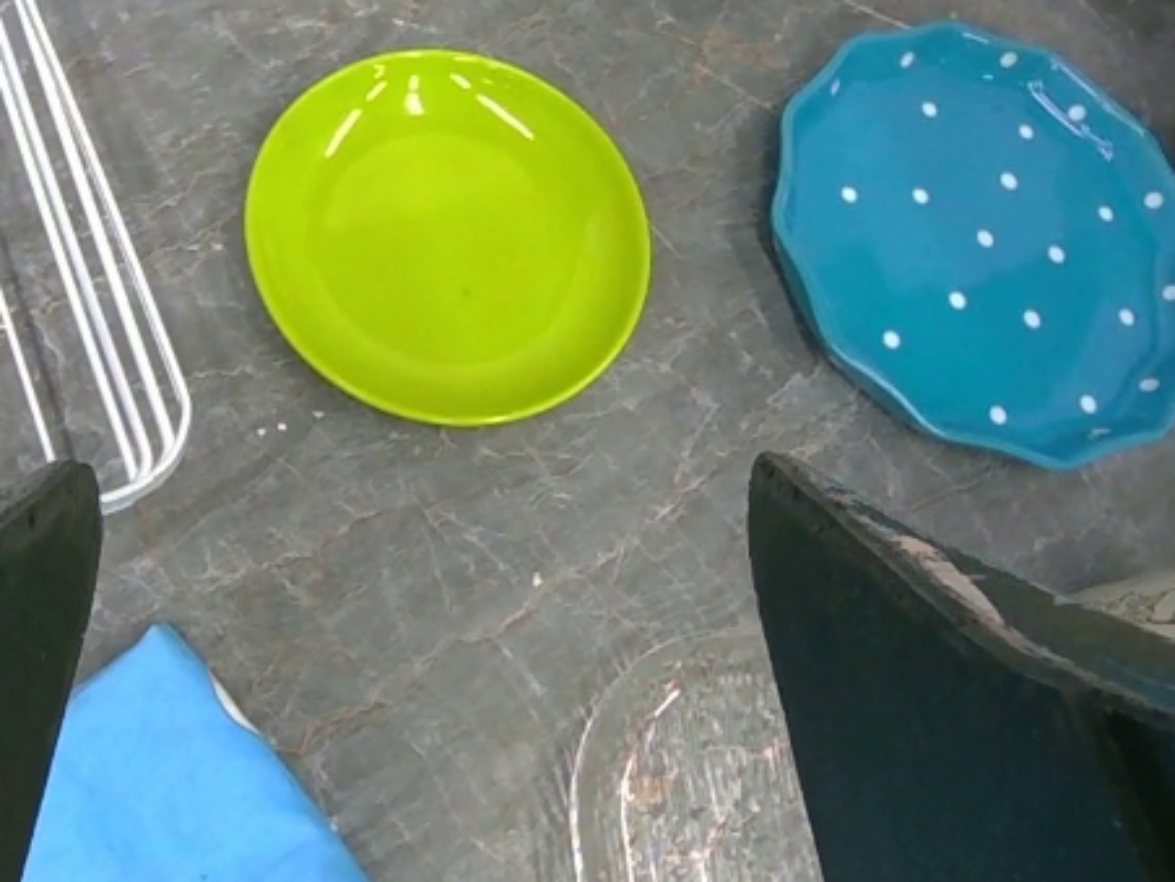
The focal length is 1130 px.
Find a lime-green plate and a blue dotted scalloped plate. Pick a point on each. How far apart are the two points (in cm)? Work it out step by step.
Lime-green plate: at (451, 251), depth ≈ 42.2 cm
Blue dotted scalloped plate: at (994, 248), depth ≈ 46.4 cm
Offset in the image plane ≈ 22.6 cm
Depth offset = 46.4 - 42.2 = 4.2 cm
Distance = sqrt(offset in the image plane^2 + depth offset^2) = sqrt(22.6^2 + 4.2^2) = 23.0 cm
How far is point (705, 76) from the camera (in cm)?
48.0
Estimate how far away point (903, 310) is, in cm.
44.5
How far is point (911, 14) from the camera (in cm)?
51.5
